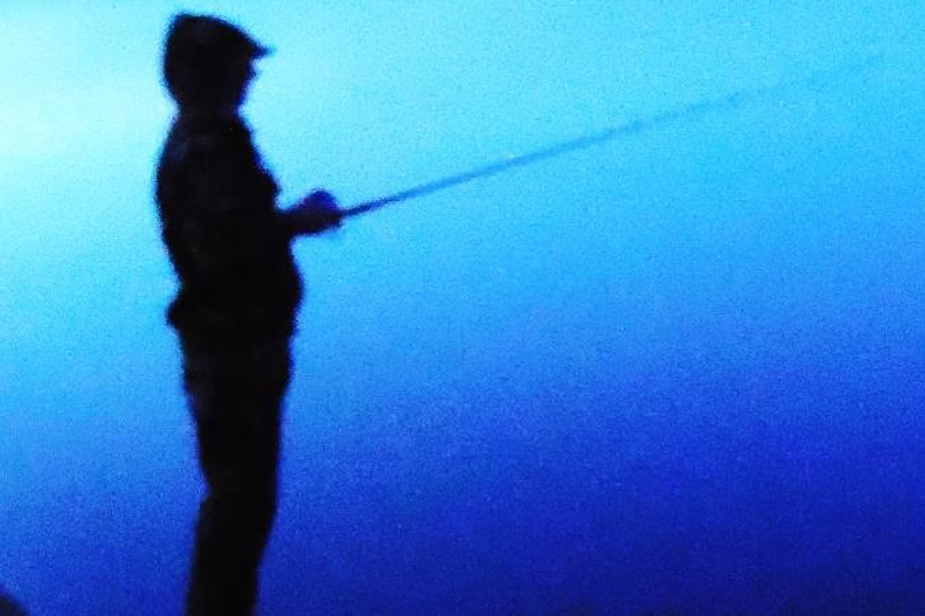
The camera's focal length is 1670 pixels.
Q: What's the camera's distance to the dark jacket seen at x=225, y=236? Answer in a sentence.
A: Along the camera's viewing axis, the dark jacket seen at x=225, y=236 is 4.242 metres out.
